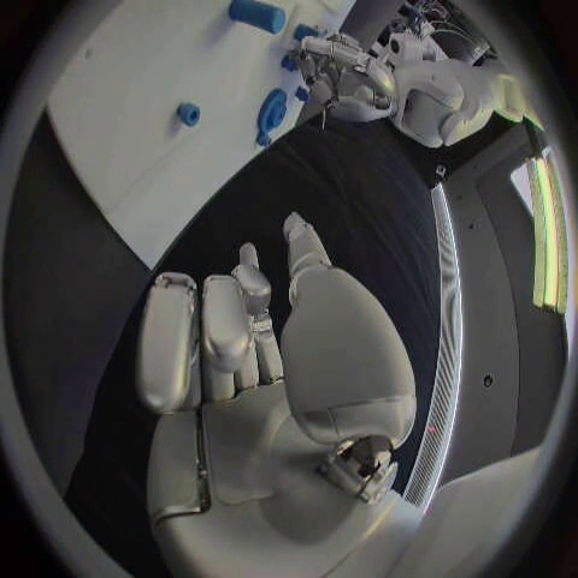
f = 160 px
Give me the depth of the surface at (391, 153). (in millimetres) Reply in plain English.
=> In camera coordinates, the surface at (391, 153) has a depth of 1363mm.
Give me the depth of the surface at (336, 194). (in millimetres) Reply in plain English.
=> In camera coordinates, the surface at (336, 194) has a depth of 809mm.
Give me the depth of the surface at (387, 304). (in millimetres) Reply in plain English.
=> In camera coordinates, the surface at (387, 304) has a depth of 819mm.
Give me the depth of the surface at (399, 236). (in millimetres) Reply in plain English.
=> In camera coordinates, the surface at (399, 236) has a depth of 990mm.
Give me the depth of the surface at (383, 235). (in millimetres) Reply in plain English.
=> In camera coordinates, the surface at (383, 235) has a depth of 911mm.
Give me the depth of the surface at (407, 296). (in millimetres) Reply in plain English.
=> In camera coordinates, the surface at (407, 296) has a depth of 911mm.
